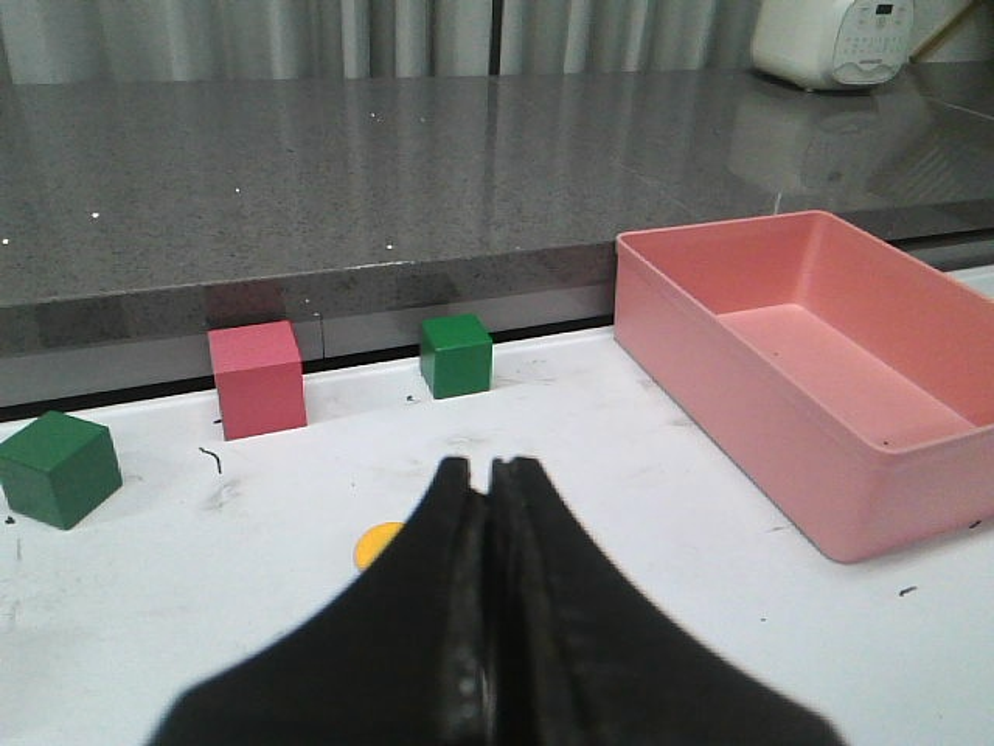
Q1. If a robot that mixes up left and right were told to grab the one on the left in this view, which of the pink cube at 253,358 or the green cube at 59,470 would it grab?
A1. the pink cube

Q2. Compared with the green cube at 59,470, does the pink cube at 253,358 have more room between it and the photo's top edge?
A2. no

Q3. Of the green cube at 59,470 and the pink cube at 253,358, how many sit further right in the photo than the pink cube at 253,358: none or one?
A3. none

